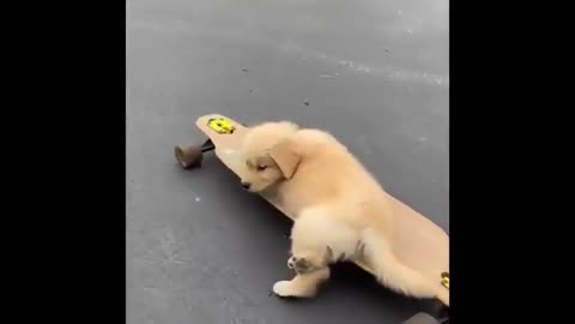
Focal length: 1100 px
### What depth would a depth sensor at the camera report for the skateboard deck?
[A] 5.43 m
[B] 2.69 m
B

